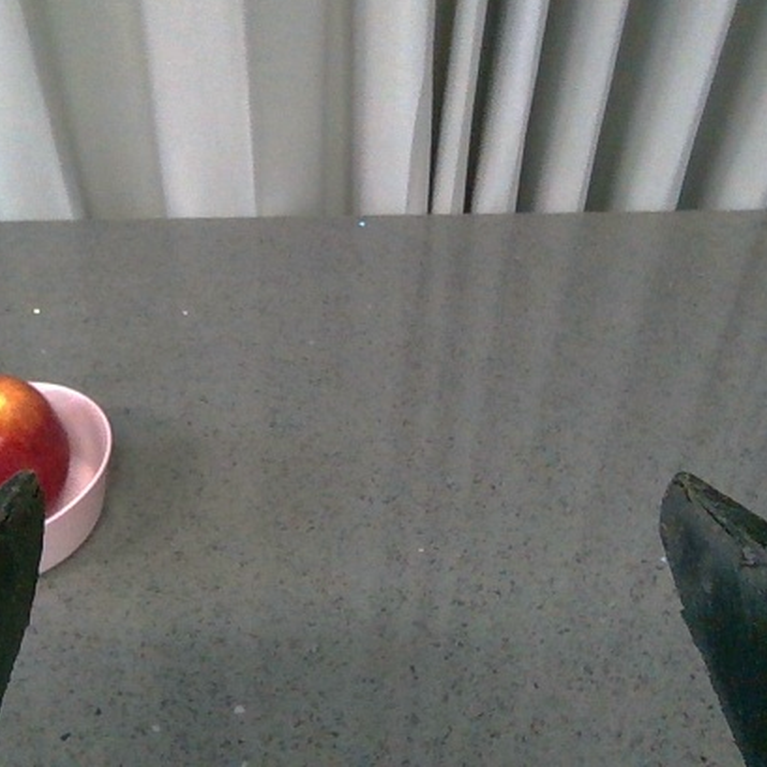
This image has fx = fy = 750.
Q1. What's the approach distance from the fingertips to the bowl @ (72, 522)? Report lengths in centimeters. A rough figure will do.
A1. Around 20 cm.

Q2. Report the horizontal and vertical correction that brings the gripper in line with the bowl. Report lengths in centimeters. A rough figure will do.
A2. 12 cm left, 20 cm down.

